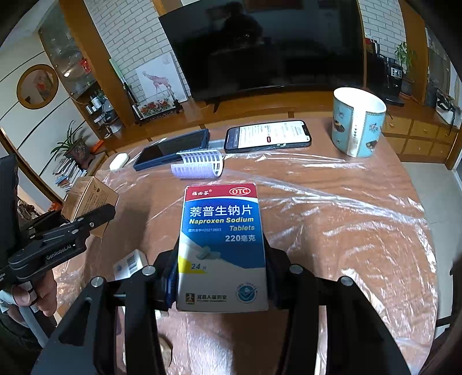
(1) How wide is the blue-and-white tablet carton at (222,264) where the fingers would close on it? No need to be exact.
Solution: ~2 inches
(2) Estimate the distance from the camera to the blue-and-white tablet carton at (222,264). No need to be exact.
Solution: ~3 inches
